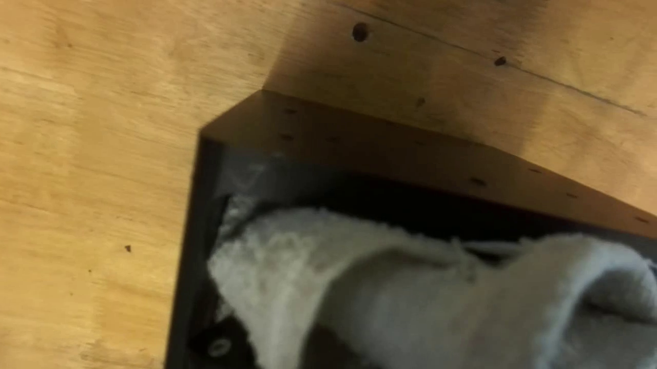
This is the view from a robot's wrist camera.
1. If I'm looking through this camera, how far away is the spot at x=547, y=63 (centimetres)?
20.4 cm
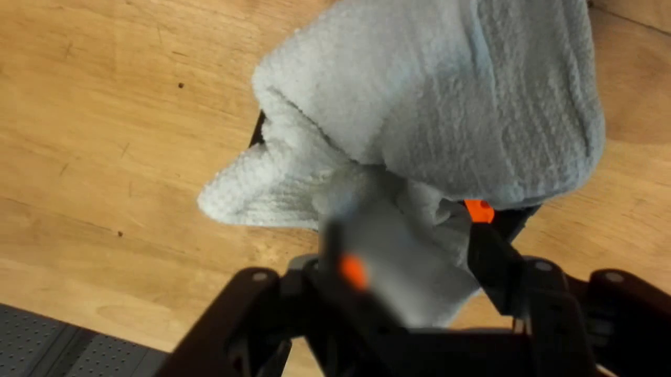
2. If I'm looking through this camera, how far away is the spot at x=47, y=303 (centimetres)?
43.7 cm
